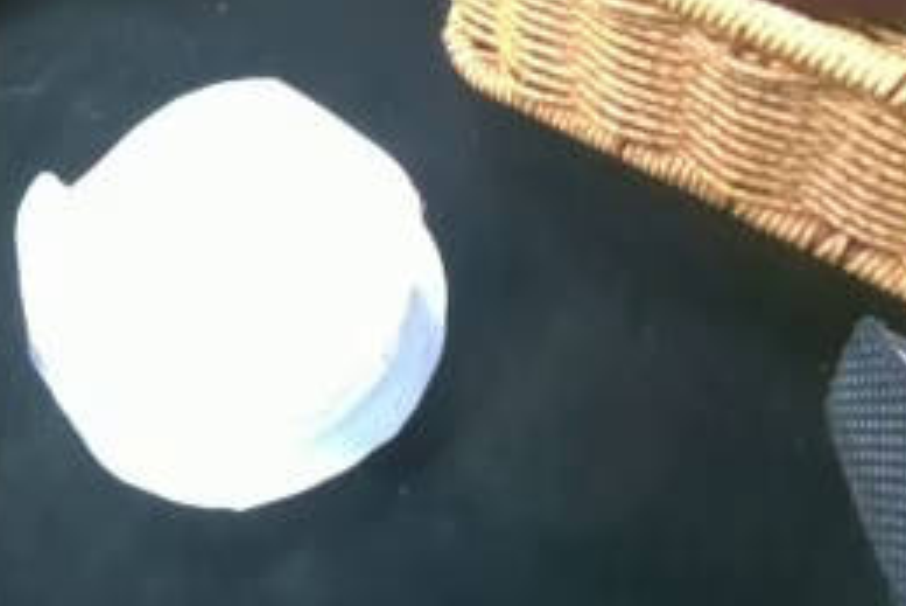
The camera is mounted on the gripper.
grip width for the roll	9.9 cm
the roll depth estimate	26.9 cm
